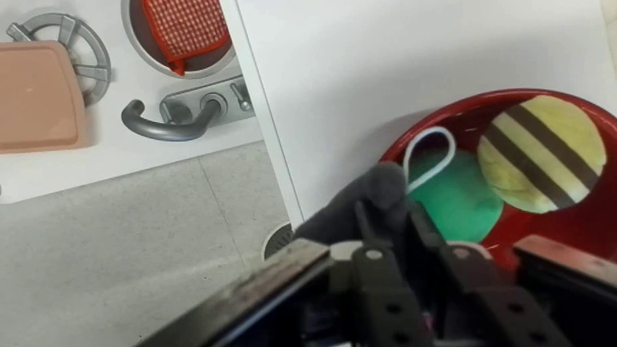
> Depth of the grey bear seen at (x=342, y=215) from the viewer?
In camera coordinates, the grey bear seen at (x=342, y=215) has a depth of 166 mm.
> camera to the point at (x=98, y=35) distance pls
The scene depth at the point at (x=98, y=35) is 646 mm.
> What is the Euclidean distance between the grey bear seen at (x=342, y=215) and the green toy seen at (x=458, y=205)?
As the crow flies, the grey bear seen at (x=342, y=215) to the green toy seen at (x=458, y=205) is 111 mm.
> How far away from the viewer does the green toy seen at (x=458, y=205) sit?
Measured from the camera, the green toy seen at (x=458, y=205) is 255 mm away.
> the depth at the point at (x=318, y=26)?
In camera coordinates, the point at (x=318, y=26) has a depth of 278 mm.
> How much farther away does the point at (x=338, y=75) sit than the point at (x=217, y=307)?
From the viewpoint, the point at (x=338, y=75) is farther than the point at (x=217, y=307) by approximately 183 mm.
> Relative to the camera, is the point at (x=616, y=306) nearer than the point at (x=141, y=133)? Yes or no?
yes
> How far away from the viewer does the point at (x=92, y=270) sit?
The point at (x=92, y=270) has a depth from the camera of 1307 mm.
